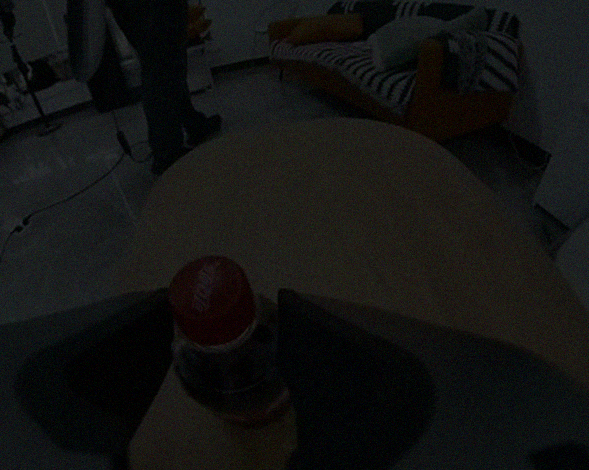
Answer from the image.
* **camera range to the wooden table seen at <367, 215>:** 0.333 meters
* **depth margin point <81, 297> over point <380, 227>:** 0.381 meters
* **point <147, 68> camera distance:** 0.786 meters
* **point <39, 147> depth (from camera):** 1.494 meters
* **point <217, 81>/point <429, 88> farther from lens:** point <217, 81>
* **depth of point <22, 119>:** 1.752 meters
